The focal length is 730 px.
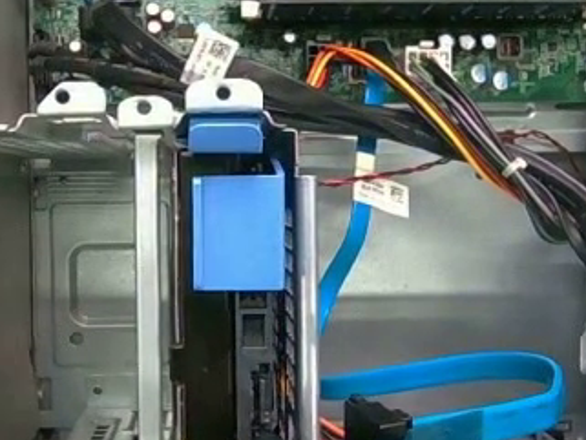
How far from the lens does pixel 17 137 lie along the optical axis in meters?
0.183

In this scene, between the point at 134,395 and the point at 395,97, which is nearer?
the point at 395,97

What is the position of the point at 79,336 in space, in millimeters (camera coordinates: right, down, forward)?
(-95, 52, 315)

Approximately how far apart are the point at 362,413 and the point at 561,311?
0.202 m

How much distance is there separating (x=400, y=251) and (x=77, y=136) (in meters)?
0.180

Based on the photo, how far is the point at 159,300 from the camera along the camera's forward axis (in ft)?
0.552

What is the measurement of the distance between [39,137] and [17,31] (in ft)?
0.336

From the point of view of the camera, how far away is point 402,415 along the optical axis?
171 mm

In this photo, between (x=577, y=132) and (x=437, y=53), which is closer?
(x=437, y=53)

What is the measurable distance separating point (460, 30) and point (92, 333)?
20.6cm

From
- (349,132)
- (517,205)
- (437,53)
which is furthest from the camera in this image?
(517,205)

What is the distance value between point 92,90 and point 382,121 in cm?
12.4

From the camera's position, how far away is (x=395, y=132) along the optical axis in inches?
10.29

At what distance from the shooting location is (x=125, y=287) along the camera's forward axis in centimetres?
31.6

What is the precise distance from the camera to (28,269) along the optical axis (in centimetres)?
30.0

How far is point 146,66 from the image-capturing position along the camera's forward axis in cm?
24.5

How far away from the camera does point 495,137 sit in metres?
0.262

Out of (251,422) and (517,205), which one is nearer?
(251,422)

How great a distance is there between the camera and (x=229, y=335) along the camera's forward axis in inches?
6.78

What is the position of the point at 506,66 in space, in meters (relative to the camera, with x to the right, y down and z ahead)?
(0.091, -0.066, 0.317)

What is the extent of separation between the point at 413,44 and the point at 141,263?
18.3 centimetres

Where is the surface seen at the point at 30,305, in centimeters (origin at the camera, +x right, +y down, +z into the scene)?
(-11.3, 3.7, 30.3)

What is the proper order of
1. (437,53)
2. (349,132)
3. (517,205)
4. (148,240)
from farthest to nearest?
(517,205)
(437,53)
(349,132)
(148,240)
